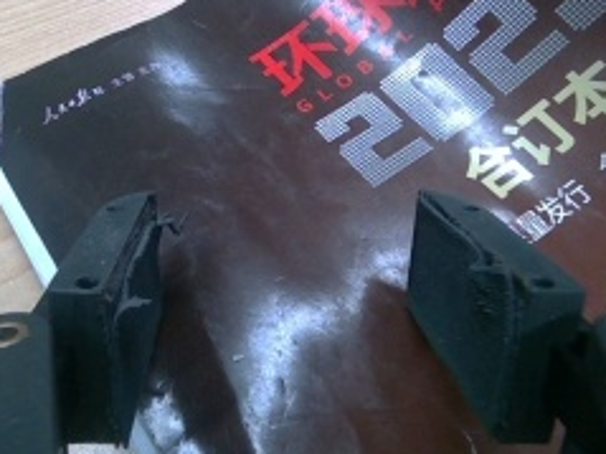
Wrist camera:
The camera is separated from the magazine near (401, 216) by 10.8 centimetres.
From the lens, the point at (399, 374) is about 9.3 centimetres away.
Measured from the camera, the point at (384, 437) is 8.7 centimetres away.
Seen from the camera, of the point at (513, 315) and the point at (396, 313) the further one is the point at (396, 313).
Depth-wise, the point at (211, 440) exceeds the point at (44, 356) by 2.6 centimetres.
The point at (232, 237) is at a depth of 10.2 centimetres.
